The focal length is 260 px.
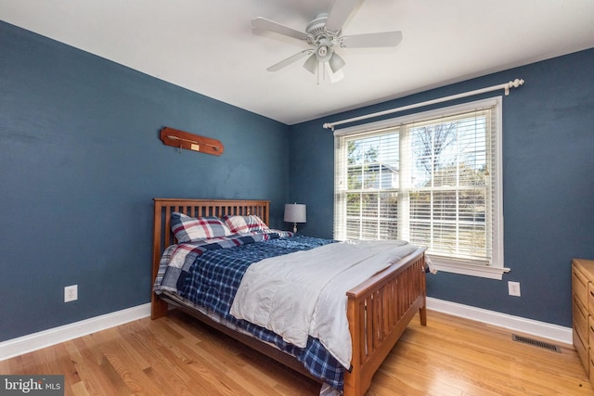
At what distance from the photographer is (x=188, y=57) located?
7.73 feet

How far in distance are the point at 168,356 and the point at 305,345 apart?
48.3 inches

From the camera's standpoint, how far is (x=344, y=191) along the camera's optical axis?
3.64 m

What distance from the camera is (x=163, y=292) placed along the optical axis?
8.21 feet

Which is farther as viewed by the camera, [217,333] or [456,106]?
[456,106]

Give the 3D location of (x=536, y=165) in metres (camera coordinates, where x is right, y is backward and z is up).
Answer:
(2.19, -2.34, 0.30)

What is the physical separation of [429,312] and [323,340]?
204cm

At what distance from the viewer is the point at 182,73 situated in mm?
2646

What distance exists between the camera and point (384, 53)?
2250 millimetres

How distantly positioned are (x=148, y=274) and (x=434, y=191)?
10.6ft

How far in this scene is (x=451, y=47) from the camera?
7.10ft

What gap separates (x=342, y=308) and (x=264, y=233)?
1807mm

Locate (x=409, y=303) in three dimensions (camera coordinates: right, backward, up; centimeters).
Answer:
(93, -212, -88)

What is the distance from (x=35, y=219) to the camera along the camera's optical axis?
202 centimetres

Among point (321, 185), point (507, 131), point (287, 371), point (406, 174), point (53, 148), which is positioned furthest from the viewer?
point (321, 185)

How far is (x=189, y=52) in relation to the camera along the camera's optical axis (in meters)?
2.27

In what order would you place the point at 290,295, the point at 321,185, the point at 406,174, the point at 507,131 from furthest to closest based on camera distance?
the point at 321,185
the point at 406,174
the point at 507,131
the point at 290,295

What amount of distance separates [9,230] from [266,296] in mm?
2025

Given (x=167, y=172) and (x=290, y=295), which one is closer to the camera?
(x=290, y=295)

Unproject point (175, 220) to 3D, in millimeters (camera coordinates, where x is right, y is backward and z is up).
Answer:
(-1258, -2660, -231)

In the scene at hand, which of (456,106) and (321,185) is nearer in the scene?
(456,106)

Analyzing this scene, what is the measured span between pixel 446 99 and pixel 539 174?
112 cm

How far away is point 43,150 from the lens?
81.1 inches
